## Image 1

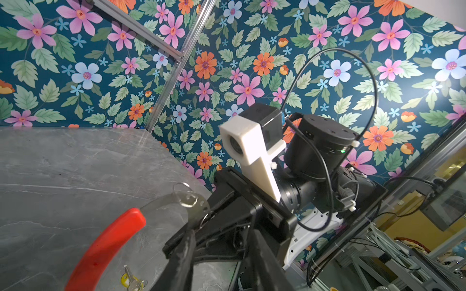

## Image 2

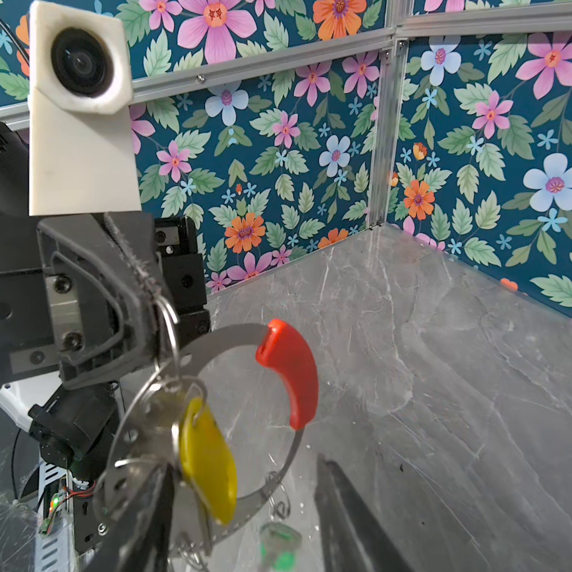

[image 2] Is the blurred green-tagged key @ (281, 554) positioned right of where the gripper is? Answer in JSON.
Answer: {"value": true}
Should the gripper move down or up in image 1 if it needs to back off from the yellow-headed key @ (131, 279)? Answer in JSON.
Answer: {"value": "up"}
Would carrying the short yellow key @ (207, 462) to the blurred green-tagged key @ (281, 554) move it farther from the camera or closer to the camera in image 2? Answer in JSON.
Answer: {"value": "farther"}
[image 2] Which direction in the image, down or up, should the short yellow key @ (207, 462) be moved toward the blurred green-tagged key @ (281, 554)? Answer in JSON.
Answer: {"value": "down"}
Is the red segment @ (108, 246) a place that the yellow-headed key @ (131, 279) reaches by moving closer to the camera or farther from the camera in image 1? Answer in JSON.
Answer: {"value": "closer"}
